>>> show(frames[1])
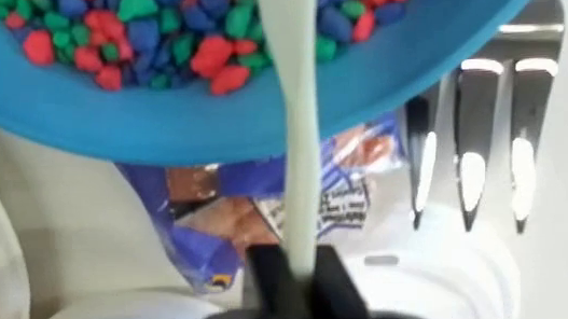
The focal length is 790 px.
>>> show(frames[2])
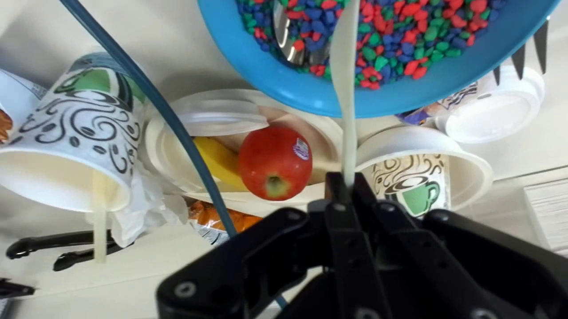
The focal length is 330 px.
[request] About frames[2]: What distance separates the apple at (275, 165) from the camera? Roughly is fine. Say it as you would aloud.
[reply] Thirty centimetres.
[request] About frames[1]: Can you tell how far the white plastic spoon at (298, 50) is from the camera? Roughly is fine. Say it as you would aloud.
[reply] Fifteen centimetres.
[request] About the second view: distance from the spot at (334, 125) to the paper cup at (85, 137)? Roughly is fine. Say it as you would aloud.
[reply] Twenty centimetres.
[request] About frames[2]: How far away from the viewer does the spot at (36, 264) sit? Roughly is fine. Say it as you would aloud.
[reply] Seventy-seven centimetres.
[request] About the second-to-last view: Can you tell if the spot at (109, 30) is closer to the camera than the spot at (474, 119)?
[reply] Yes.
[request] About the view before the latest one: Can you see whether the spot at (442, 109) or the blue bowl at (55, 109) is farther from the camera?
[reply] The spot at (442, 109).
